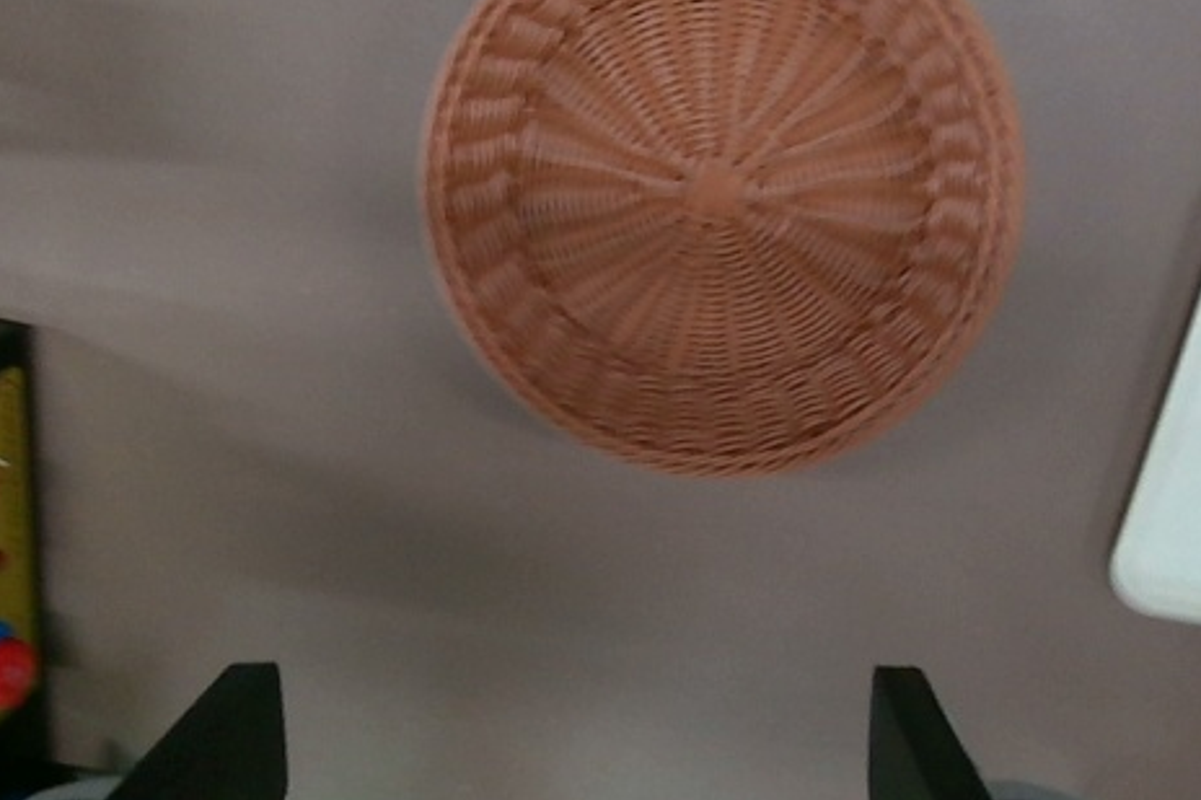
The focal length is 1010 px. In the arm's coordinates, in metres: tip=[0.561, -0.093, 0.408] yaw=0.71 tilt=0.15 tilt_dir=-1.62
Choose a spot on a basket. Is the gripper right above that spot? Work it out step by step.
Basket: at (723, 208)
Where the gripper would land: (710, 255)
Offset right in the picture ≈ 0.007 m
Offset up in the picture ≈ 0.025 m
Picture right, in the arm's axes = (cos(yaw), sin(yaw)) = (cos(0.71), sin(0.71)) = (0.758, 0.652)
Picture up, in the arm's axes = (-sin(yaw), cos(yaw)) = (-0.652, 0.758)
Move = offset right × picture right + offset up × picture up = 0.007 × (0.758, 0.652) + 0.025 × (-0.652, 0.758) = (-0.011, 0.024) m
Target = tip + move = (0.561, -0.093) + (-0.011, 0.024) = (0.550, -0.069) m
Distance to move = √((-0.011)² + 0.024²) = 0.026 m
Lined up (within 0.02 m)? 0.026 ≥ 0.02, so no
